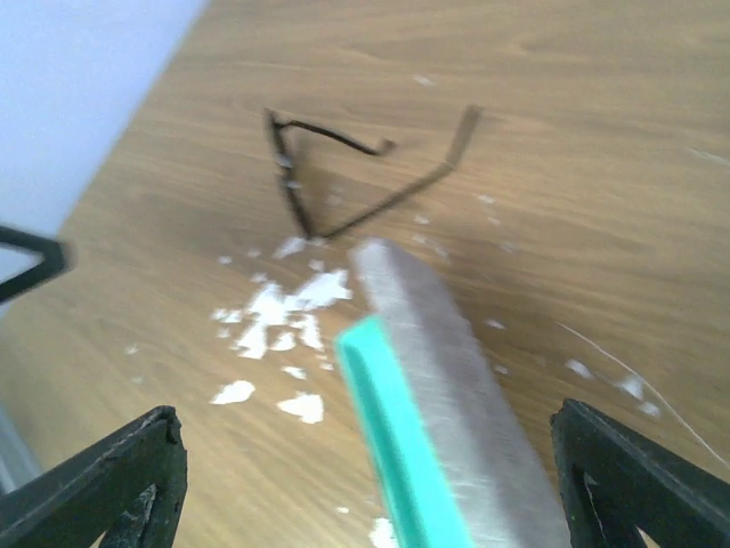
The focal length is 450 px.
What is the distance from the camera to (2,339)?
0.54m

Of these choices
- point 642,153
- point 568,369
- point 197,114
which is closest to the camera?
point 568,369

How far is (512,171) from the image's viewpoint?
291 mm

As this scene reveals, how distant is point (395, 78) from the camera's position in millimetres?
385

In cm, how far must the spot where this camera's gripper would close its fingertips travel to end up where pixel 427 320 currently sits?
10.4

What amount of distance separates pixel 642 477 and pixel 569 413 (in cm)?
2.5

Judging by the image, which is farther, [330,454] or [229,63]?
[229,63]

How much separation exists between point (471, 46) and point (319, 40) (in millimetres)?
185

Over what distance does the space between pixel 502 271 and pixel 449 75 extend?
180 mm

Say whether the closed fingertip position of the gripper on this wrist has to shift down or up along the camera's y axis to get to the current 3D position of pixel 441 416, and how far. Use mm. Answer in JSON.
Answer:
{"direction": "down", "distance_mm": 21}

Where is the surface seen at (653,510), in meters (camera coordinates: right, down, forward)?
(0.043, 0.035, 0.067)

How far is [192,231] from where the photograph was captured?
0.44 metres

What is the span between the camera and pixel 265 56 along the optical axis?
0.51m

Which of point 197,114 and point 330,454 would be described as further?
point 197,114

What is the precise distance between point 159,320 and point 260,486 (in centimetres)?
19.7

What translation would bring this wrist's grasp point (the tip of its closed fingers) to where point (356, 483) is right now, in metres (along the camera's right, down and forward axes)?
(-0.006, 0.087, 0.161)

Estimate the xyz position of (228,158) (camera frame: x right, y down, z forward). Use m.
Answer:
(-0.143, -0.122, 0.461)

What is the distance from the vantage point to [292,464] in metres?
0.28

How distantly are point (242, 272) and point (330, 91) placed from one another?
0.626ft

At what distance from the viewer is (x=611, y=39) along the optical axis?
0.969ft

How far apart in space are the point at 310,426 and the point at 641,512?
0.785 feet

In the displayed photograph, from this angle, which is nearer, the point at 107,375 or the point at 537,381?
the point at 537,381

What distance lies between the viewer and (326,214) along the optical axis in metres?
0.36

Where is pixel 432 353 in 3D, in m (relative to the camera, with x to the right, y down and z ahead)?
(0.027, 0.032, 0.184)

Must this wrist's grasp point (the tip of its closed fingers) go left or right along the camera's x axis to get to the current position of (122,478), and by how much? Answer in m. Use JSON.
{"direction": "left", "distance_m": 0.042}

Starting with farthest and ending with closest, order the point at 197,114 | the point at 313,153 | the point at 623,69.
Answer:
the point at 197,114 > the point at 313,153 > the point at 623,69

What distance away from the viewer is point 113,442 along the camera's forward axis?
0.07 meters
